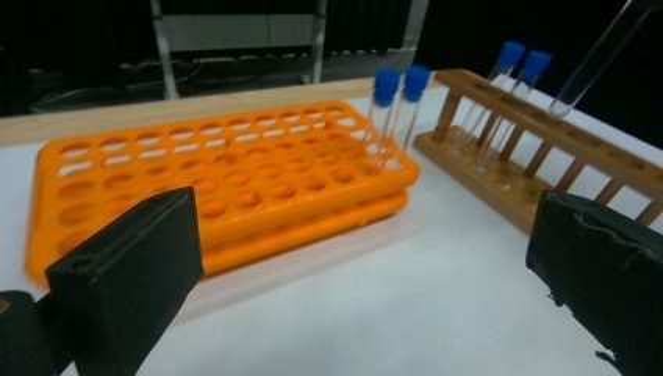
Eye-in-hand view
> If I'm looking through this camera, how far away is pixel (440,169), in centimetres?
Depth: 34.7 centimetres.
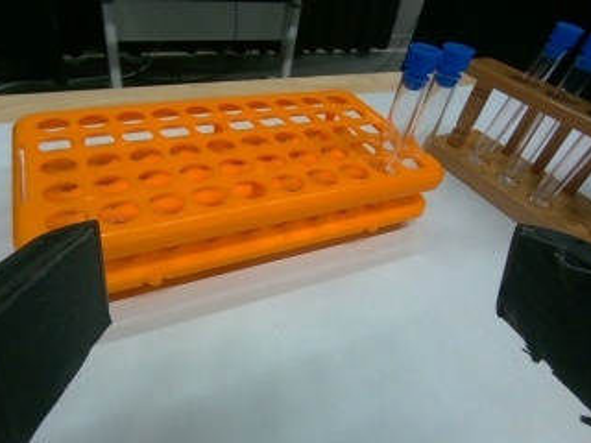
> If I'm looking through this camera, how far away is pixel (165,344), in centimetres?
Depth: 18.9 centimetres.
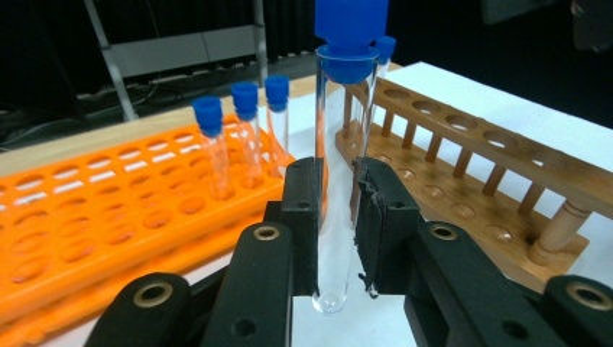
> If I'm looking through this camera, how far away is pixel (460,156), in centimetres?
Depth: 28.2 centimetres.
